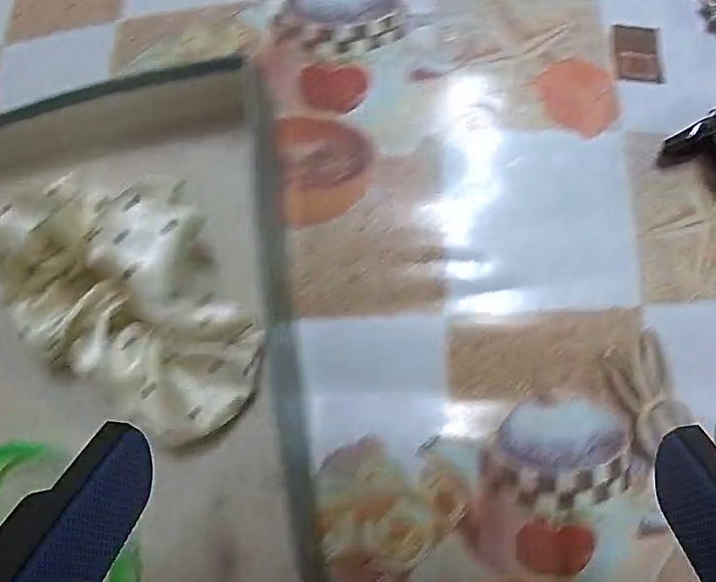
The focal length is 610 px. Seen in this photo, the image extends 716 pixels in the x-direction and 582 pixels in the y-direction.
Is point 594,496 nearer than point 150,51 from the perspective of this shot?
Yes

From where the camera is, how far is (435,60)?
212 millimetres

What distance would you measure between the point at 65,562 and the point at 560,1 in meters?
0.235

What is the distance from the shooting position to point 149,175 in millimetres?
214

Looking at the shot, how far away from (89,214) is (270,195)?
0.190 ft

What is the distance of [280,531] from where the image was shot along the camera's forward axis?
191mm

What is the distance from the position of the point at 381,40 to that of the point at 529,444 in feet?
0.502

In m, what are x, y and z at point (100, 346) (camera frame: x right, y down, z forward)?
(-0.079, 0.018, 0.177)

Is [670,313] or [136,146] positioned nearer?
[670,313]

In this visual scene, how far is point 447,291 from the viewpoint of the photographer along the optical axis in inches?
7.89

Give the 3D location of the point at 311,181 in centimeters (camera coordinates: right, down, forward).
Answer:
(-1.6, -3.8, 21.1)

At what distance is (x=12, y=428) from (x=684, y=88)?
28.8 centimetres

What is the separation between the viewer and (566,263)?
0.197 m

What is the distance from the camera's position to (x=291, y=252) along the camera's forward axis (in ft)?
0.683

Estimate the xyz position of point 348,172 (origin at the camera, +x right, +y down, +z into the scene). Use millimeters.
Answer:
(-4, -41, 210)

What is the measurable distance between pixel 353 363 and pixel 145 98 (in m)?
0.115

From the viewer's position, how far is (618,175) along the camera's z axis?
0.198 metres

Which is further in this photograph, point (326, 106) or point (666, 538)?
point (326, 106)

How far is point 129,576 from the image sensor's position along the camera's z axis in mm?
192

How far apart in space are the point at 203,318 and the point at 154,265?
0.073 ft

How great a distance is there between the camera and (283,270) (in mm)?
199
